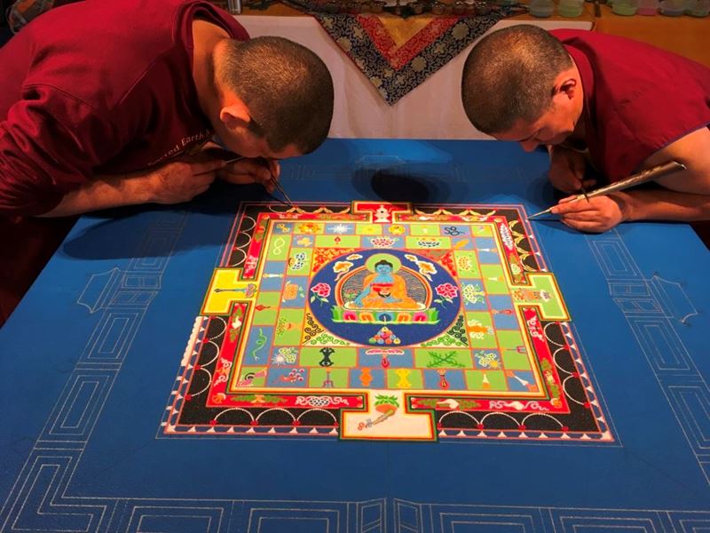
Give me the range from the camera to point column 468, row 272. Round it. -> around 1.6 m
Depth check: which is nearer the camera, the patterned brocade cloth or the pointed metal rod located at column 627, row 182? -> the pointed metal rod
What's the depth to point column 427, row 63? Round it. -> around 2.5 m
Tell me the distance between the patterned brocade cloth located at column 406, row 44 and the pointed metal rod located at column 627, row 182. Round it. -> around 1.0 m
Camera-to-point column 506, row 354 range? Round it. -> around 1.4 m
